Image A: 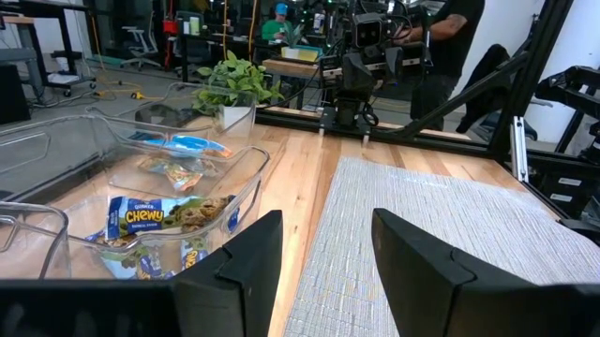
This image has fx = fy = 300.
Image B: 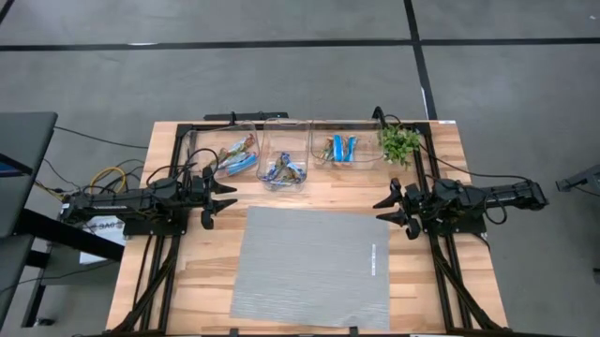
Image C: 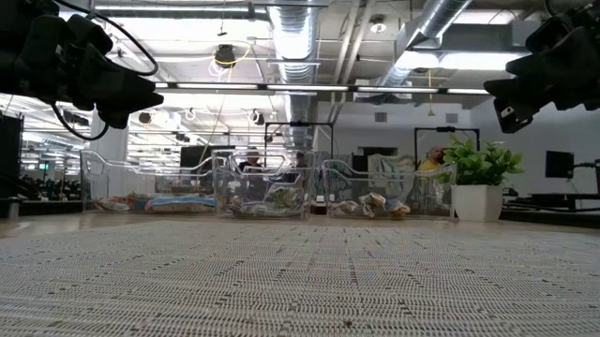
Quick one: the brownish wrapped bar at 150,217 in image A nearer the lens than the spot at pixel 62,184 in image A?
yes
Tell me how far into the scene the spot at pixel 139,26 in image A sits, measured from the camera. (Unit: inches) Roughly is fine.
200
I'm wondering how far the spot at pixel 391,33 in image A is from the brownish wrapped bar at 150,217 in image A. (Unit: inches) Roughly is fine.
19
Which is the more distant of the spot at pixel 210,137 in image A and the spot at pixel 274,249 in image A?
spot at pixel 210,137 in image A
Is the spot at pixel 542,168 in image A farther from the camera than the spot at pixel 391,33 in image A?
yes
